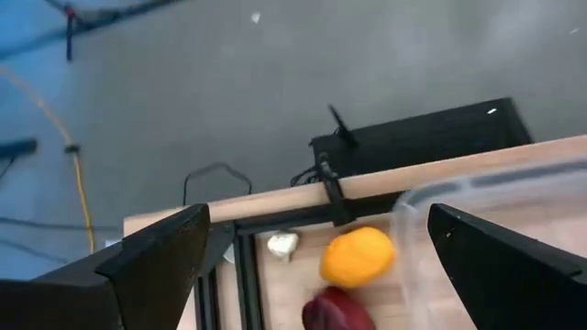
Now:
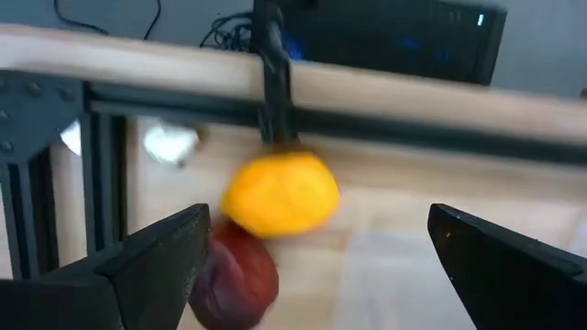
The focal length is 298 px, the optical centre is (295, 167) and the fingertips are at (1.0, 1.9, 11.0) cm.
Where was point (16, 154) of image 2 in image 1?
[202, 270]
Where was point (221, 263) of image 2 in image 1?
[330, 312]
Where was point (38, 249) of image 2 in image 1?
out of view
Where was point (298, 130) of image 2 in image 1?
[354, 213]
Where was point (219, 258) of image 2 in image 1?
[327, 308]
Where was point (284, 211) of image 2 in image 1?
[359, 261]
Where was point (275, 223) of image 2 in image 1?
[356, 271]
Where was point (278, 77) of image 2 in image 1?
[332, 187]
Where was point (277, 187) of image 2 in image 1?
[350, 247]
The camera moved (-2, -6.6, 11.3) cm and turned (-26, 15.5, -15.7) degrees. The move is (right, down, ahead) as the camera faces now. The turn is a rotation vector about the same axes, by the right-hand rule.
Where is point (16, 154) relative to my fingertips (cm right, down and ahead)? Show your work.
Match in image 1: (202, 270)
Lens distortion: small
With the camera's turn undone = (202, 270) rotated by (26, -15.5, 15.7) degrees = (99, 92)
Disparity in x = 99 - 16 = 83 px
Pixels from centre = 99 - 295 = -196 px
Depth = (focal length · move right - pixels from centre · move ahead) / disparity = (298 · (-2) - (-196) · 11.3) / 83 = (-596 - (-2214.8)) / 83 = 1618.8 / 83 = 19.5 cm
Right of the camera ≈ -18.5 cm
Down from the camera ≈ -0.9 cm
Offset = (right, down, depth) - fingertips = (-18.5, -0.9, 19.5) - (1.0, 1.9, 11.0) = (-19.5, -2.8, 8.5) cm
Would closing now pinch that exact spot? no
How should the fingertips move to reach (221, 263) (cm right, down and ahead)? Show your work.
Match in image 1: (330, 312)
Lens distortion: small
With the camera's turn undone = (330, 312) rotated by (26, -15.5, 15.7) degrees = (229, 162)
Disparity in y = 162 - 263 = -101 px
Pixels from centre = 162 - 167 = -5 px
Depth = (focal length · move down - pixels from centre · move ahead) / disparity = (298 · (-6.6) - (-5) · 11.3) / (-101) = (-1966.8 - (-56.5)) / (-101) = -1910.3 / (-101) = 18.9 cm
Right of the camera = (x - centre x) · depth / focal length = (221 - 295) · 18.9 / 298 = -4.7 cm
Down from the camera = (y - centre y) · depth / focal length = (263 - 167) · 18.9 / 298 = 6.1 cm
Offset = (right, down, depth) - fingertips = (-4.7, 6.1, 18.9) - (1.0, 1.9, 11.0) = (-5.7, 4.2, 7.9) cm
Would closing now pinch that exact spot? no
